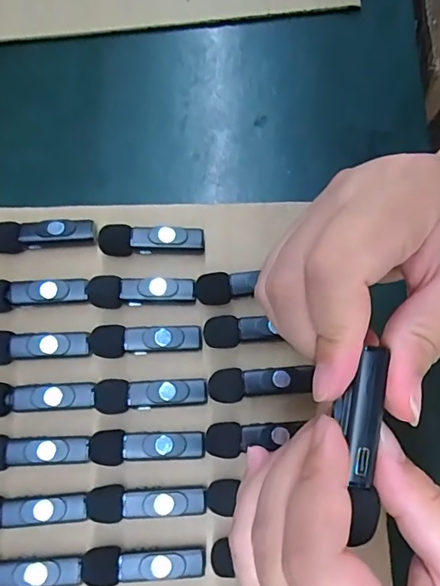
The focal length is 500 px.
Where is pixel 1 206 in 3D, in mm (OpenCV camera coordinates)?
(-143, -56, 336)

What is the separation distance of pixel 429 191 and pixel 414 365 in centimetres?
5.4

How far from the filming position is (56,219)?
12.48 inches

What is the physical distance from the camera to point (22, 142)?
0.350m

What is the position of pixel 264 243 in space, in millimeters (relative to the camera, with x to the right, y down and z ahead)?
(29, -32, 324)

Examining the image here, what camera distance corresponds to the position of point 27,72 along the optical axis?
0.362m

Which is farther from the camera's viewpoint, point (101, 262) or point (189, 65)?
point (189, 65)

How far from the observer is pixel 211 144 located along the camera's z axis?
1.148 feet

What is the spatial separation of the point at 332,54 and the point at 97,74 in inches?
6.63

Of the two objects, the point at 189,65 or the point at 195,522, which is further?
the point at 189,65

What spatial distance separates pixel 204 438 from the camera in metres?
0.280

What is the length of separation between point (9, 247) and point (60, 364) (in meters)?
0.081

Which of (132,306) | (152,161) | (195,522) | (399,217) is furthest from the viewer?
(152,161)

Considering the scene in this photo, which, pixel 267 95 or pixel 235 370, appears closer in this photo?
pixel 235 370

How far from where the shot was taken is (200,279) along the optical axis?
307 mm

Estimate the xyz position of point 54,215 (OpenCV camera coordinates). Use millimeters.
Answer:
(-106, -49, 326)

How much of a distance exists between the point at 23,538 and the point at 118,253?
0.564 ft

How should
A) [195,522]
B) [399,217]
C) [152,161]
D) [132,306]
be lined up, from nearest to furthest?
[399,217]
[195,522]
[132,306]
[152,161]

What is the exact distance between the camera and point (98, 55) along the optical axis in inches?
14.37

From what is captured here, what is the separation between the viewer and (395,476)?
0.151 metres

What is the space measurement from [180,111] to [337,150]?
0.113 meters

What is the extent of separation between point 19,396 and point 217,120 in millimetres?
224

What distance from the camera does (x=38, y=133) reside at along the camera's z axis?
1.147ft
